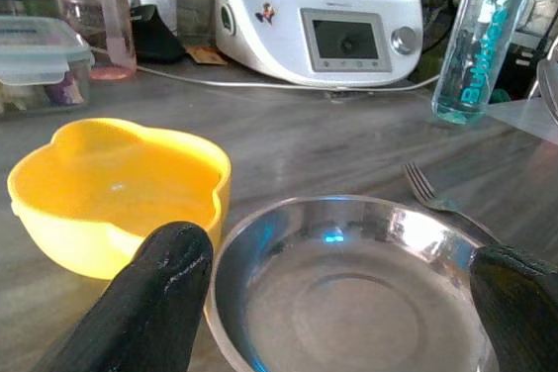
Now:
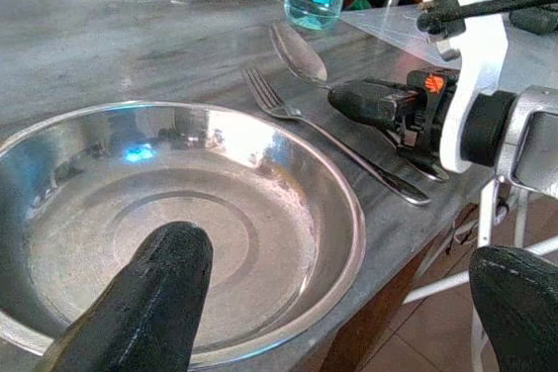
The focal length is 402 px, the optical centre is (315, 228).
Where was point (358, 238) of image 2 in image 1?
hidden
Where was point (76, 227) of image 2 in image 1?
[276, 297]
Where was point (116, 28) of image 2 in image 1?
[293, 126]
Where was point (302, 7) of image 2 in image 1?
[449, 105]
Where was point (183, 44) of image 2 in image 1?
[346, 139]
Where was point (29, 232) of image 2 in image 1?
[247, 299]
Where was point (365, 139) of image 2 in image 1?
[520, 234]
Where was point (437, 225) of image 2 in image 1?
out of view
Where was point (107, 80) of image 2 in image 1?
[289, 171]
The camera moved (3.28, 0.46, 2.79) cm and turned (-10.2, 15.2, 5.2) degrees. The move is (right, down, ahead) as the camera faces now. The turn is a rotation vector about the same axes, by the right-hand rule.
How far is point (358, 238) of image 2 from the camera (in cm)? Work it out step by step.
In image 1: hidden, so can't triangulate
Depth by eye ≈ 18.6 cm
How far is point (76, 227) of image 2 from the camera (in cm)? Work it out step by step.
In image 1: (276, 297)
Lens distortion: small
Without the rotation = (276, 297) rotated by (10.2, -15.2, -5.2) degrees = (168, 235)
Parallax in x = 168 - 76 = 92 px
Pixels from centre = 168 - 315 = -147 px
Depth = (focal length · move right - pixels from centre · move ahead) / parallax = (402 · 3.28 - (-147) · 2.79) / 92 = (1318.56 - (-410.13)) / 92 = 1728.69 / 92 = 18.8 cm
